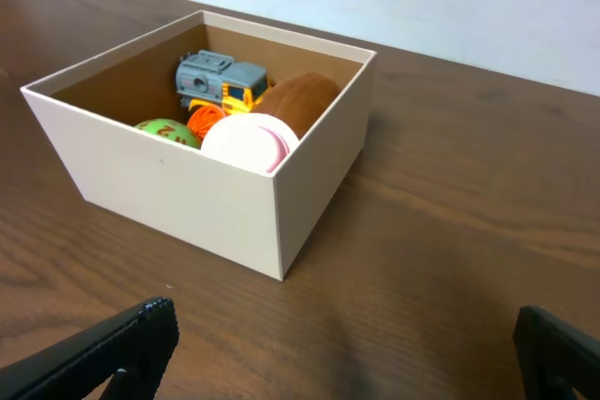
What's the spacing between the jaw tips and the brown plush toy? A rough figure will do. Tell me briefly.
About 22 centimetres straight-line.
